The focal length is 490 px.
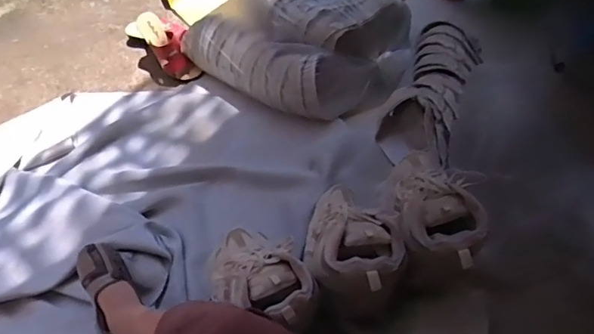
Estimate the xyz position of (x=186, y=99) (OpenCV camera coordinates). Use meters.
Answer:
(-0.300, -0.183, 1.311)

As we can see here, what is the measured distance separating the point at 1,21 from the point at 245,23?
0.935 meters

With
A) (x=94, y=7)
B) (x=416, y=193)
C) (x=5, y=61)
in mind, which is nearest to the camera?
(x=416, y=193)

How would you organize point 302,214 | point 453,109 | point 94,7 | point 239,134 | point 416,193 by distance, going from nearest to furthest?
1. point 416,193
2. point 302,214
3. point 453,109
4. point 239,134
5. point 94,7

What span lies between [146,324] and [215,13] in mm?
853

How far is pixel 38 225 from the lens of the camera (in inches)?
41.25

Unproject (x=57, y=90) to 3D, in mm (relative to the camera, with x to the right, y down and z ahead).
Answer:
(-683, -218, 1369)

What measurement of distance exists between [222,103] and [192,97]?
0.087m

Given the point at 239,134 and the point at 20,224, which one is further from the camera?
the point at 239,134

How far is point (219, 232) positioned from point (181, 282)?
0.132 m

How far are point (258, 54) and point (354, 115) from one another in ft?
0.931

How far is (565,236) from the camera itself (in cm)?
106.9

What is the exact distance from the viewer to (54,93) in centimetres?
136.6

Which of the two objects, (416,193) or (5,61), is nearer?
(416,193)

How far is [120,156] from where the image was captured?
1187mm

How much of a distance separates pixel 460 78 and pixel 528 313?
0.519 m

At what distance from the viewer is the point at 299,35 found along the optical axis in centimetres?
120.5

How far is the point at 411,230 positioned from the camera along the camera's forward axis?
75.6 centimetres

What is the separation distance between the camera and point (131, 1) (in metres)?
1.649

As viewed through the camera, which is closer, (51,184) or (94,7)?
(51,184)

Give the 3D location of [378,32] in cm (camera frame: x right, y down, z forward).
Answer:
(20.9, -34.8, 126.0)

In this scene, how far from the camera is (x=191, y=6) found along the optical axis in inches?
62.91

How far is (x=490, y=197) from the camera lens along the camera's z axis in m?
1.091
